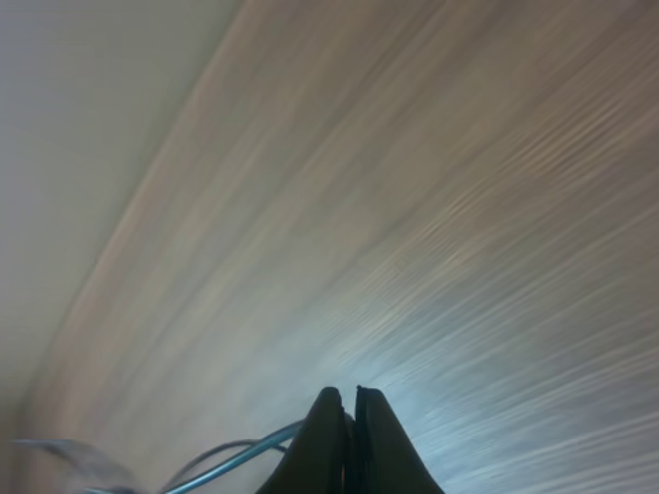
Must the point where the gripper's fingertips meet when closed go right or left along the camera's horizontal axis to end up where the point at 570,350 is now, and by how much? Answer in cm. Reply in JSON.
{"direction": "right", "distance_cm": 10.0}

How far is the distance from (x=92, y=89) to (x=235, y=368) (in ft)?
1.132

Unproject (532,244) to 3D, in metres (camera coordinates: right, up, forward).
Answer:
(0.096, 0.001, 0.207)

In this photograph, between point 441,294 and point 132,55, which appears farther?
point 132,55

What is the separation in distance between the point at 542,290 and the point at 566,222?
3.2cm

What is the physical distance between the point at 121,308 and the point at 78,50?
312 millimetres

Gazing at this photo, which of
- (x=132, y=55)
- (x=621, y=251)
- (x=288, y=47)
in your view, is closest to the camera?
(x=621, y=251)

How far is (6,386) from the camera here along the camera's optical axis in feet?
2.908

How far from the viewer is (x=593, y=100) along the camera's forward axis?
0.194 metres

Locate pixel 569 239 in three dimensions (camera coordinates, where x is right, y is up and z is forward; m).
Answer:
(0.108, 0.003, 0.194)

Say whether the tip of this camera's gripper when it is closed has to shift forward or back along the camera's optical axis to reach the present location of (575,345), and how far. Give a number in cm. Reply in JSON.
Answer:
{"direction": "forward", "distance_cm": 9.1}

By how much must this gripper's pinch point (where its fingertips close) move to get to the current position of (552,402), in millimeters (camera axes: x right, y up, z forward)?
(93, -34, 95)

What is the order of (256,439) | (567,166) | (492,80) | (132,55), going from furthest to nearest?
1. (132,55)
2. (256,439)
3. (492,80)
4. (567,166)

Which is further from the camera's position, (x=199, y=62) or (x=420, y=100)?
(x=199, y=62)

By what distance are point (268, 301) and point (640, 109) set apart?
0.272 m

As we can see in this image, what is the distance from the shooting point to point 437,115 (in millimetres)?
258

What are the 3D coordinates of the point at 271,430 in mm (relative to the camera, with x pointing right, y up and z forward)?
(-43, -136, 332)

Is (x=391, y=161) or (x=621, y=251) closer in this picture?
(x=621, y=251)

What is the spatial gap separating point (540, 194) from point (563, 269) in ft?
0.124

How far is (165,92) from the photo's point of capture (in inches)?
20.62

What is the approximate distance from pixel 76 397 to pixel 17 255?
22.4 centimetres

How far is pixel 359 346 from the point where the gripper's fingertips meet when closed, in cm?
18.6

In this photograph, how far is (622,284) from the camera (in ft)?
0.578

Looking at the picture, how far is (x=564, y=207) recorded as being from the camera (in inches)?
7.77

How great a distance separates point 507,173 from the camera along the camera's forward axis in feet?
0.724

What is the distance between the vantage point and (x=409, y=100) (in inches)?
10.85

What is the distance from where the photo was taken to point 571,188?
196mm
